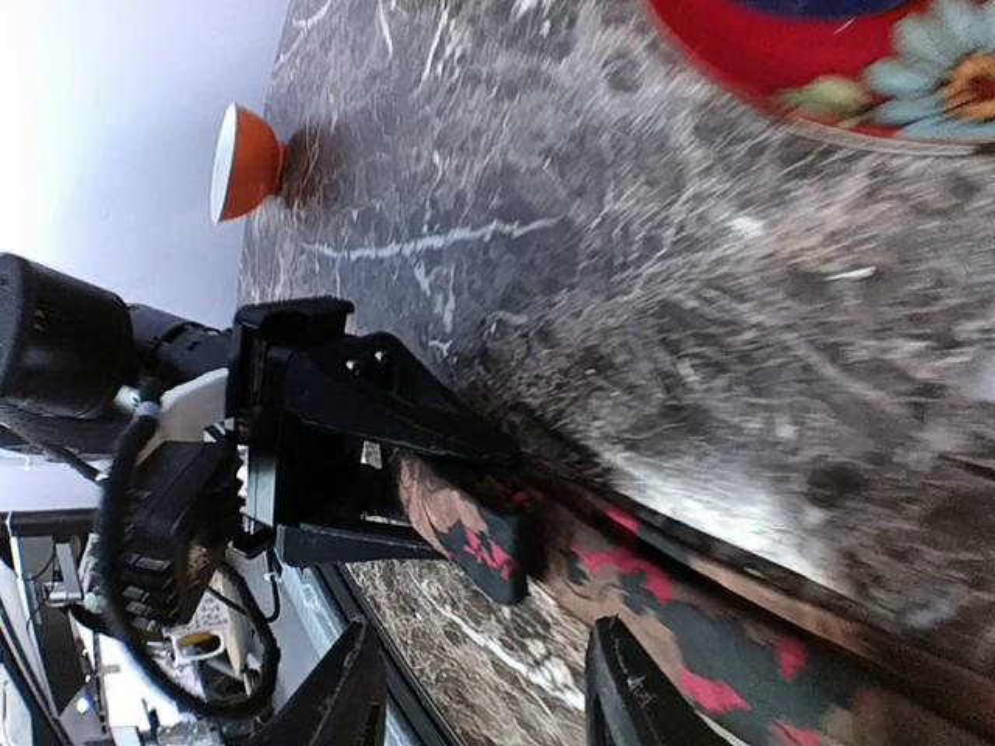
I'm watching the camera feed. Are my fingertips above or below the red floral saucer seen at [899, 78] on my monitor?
The fingertips appear below the red floral saucer seen at [899, 78] in the image.

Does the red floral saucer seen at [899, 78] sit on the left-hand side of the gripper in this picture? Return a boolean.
False

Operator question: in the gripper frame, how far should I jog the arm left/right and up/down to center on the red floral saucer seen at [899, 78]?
You'd move 8.3 cm right and 10.9 cm up.

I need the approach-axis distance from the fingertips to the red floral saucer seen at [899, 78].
The red floral saucer seen at [899, 78]: 3.0 cm.

